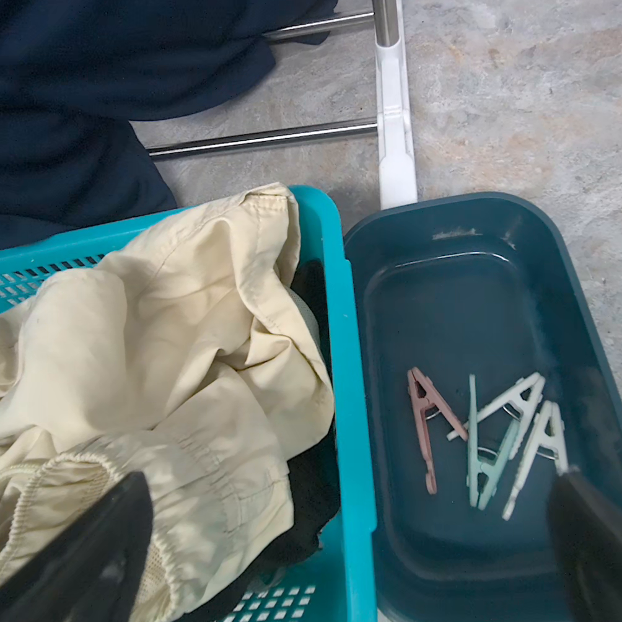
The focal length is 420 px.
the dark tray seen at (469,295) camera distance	35 cm
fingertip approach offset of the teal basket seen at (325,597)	8 cm
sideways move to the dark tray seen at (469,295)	right 9 cm
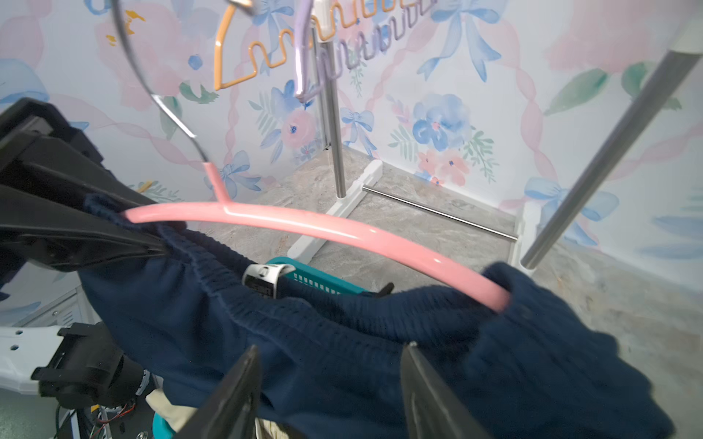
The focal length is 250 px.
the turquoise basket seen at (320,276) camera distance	40 cm
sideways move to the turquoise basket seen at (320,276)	left 3 cm
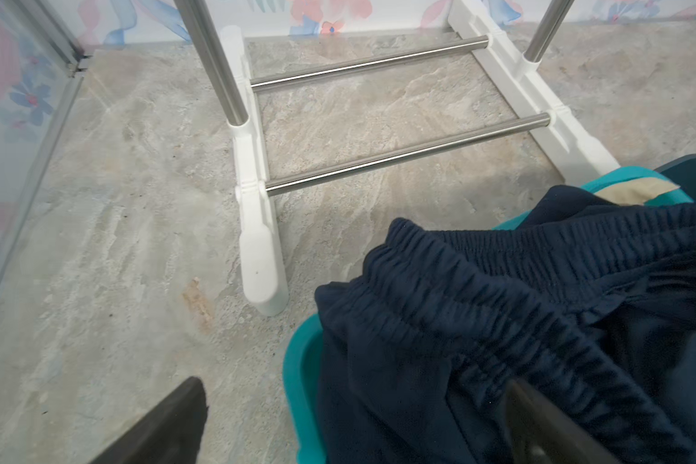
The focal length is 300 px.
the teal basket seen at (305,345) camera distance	19 cm
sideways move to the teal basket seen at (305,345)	left 4 cm
